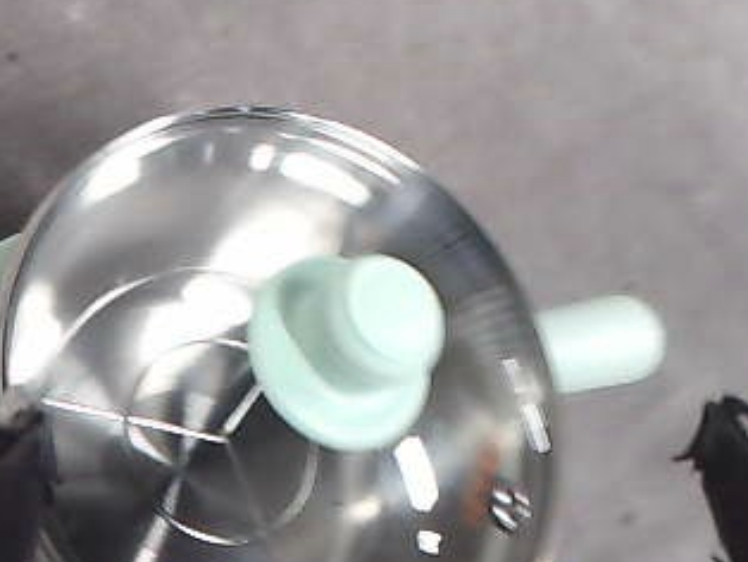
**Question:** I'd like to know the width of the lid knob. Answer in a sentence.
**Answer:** That'd be about 4.4 cm.

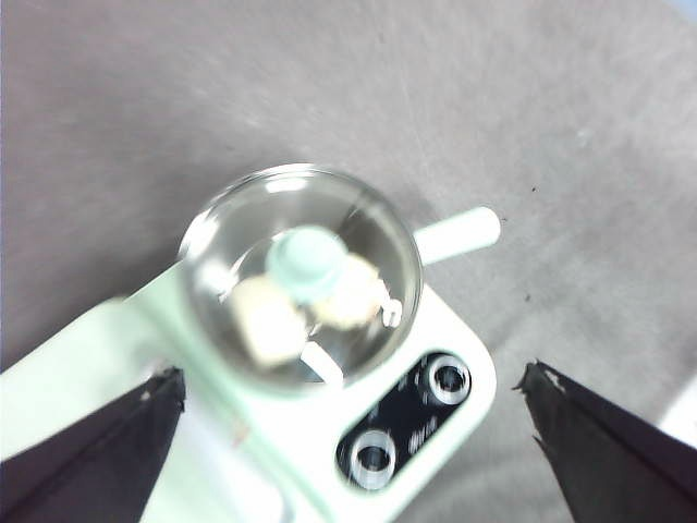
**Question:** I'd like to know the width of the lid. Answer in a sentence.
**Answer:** That'd be about 14.6 cm.

